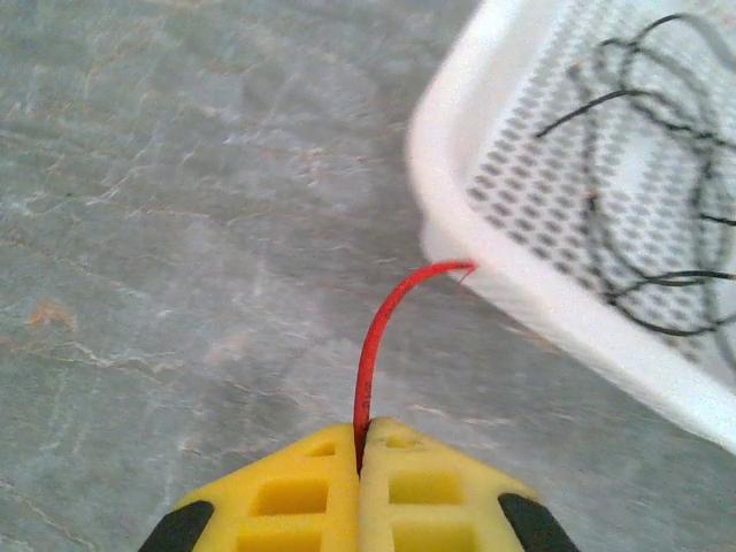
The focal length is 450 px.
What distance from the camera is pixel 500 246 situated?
0.133m

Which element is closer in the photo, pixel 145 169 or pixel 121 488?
pixel 121 488

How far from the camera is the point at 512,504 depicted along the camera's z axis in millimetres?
60

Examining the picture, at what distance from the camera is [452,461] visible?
0.238 feet

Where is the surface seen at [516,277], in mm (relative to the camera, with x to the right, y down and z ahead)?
(45, 0, 133)

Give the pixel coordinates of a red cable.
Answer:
(374, 345)

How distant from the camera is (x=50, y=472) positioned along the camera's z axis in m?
0.181

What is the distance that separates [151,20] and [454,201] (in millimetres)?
207

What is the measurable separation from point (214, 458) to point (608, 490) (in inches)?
7.99

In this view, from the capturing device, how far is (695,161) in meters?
0.300

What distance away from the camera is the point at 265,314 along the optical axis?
0.216 m

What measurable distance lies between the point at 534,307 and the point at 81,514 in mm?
191

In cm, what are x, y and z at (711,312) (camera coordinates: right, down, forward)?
(21.2, 2.1, 27.2)

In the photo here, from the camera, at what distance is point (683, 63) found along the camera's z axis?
320mm

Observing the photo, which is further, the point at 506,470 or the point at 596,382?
the point at 596,382

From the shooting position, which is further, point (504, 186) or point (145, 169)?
point (504, 186)

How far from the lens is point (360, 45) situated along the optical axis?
26.5 cm

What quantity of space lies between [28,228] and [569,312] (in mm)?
223
